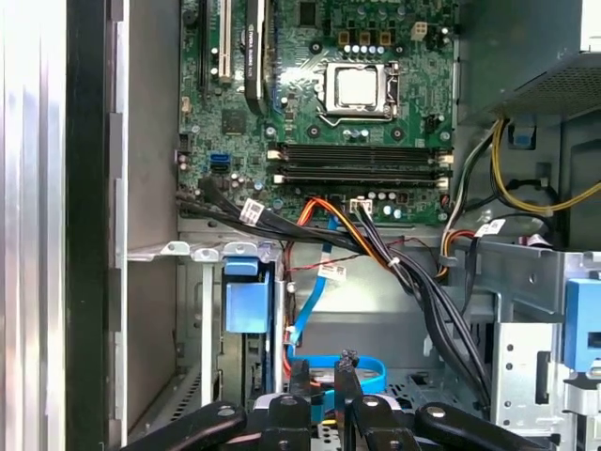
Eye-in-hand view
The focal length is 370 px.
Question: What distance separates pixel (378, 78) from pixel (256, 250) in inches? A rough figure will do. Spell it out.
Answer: Nine inches

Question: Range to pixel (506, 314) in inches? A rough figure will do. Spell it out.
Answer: Ten inches

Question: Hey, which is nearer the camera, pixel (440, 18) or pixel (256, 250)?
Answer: Pixel (256, 250)

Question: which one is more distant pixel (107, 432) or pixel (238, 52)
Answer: Pixel (238, 52)

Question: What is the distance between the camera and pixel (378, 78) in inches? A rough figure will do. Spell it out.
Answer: Thirteen inches

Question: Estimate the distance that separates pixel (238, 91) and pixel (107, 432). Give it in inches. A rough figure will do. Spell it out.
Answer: Eleven inches

